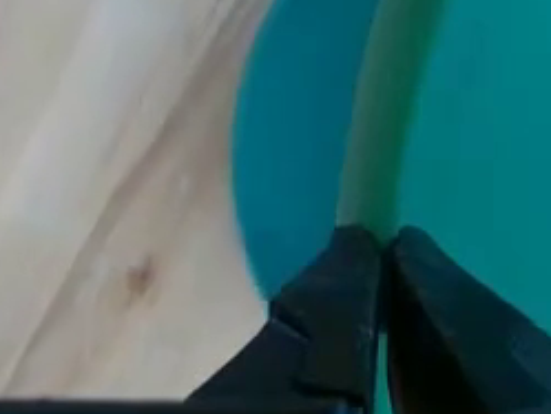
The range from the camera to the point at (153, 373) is 346 mm.
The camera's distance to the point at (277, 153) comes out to 305 mm.
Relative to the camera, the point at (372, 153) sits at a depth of 102 mm.
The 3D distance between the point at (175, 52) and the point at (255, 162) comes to 65 mm.
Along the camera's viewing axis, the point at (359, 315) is 76 mm out.
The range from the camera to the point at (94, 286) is 335 mm.
